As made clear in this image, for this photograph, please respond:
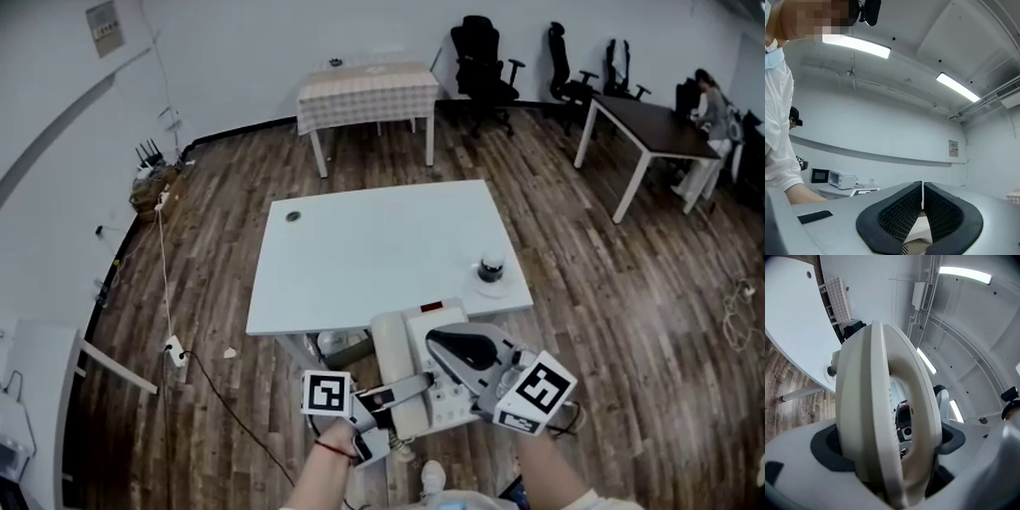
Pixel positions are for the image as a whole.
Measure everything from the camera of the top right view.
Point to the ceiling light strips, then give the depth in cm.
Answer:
(856, 46), 140.1 cm

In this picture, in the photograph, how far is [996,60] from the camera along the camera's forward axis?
120.2 cm

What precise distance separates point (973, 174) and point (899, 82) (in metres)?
3.533

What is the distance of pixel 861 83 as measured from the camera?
2.554m

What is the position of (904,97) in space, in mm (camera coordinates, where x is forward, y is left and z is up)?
(2726, -299, 821)

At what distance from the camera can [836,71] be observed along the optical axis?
2189mm

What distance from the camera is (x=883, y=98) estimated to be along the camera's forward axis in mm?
2760

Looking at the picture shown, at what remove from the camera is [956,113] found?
99.18 inches

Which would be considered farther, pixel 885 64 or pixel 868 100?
pixel 868 100

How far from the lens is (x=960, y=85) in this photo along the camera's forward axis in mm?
1577

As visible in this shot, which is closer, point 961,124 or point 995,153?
point 995,153

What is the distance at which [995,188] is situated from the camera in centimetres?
151.5

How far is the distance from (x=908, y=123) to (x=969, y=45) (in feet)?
7.510

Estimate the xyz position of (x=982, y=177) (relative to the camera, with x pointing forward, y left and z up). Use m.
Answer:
(2.004, -2.535, -1.497)

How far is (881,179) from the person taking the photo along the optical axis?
2.217 metres

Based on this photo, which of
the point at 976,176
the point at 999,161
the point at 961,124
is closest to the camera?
the point at 999,161

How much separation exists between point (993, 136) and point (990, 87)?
4.764ft

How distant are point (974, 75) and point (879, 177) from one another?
326.6 centimetres
